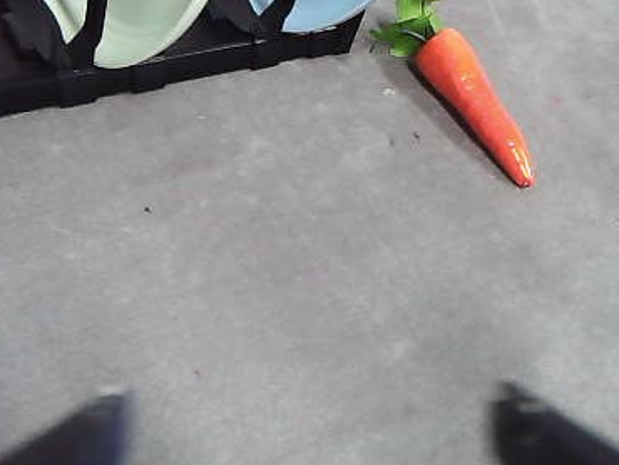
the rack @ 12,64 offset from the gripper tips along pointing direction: 0.361 m
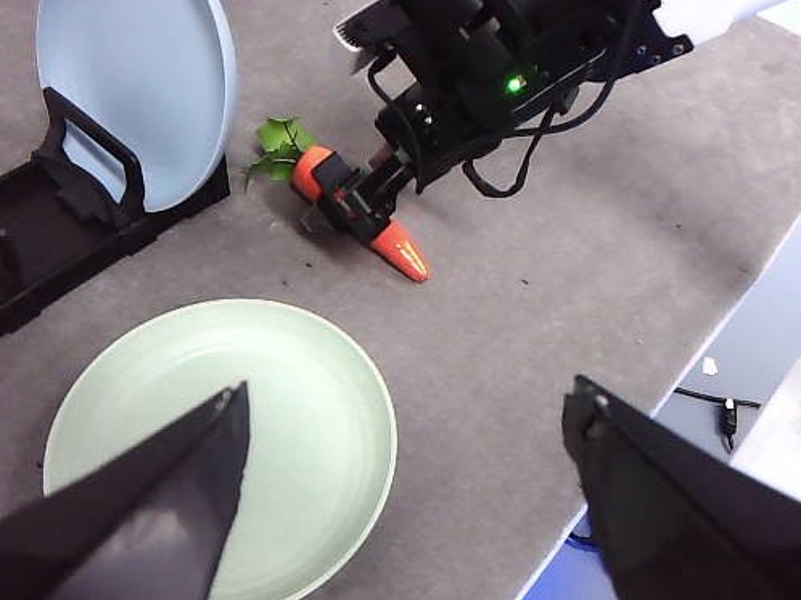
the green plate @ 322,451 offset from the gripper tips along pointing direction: 0.264 m
